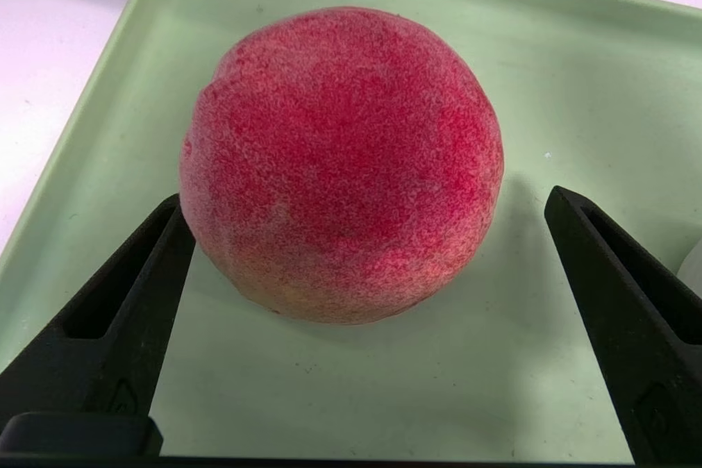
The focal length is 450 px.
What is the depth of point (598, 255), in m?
0.092
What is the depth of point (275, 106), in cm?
7.4
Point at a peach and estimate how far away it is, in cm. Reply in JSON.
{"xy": [340, 162], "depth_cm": 7.4}
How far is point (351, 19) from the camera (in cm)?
8.2
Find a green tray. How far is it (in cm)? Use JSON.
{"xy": [580, 72], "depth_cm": 15.1}
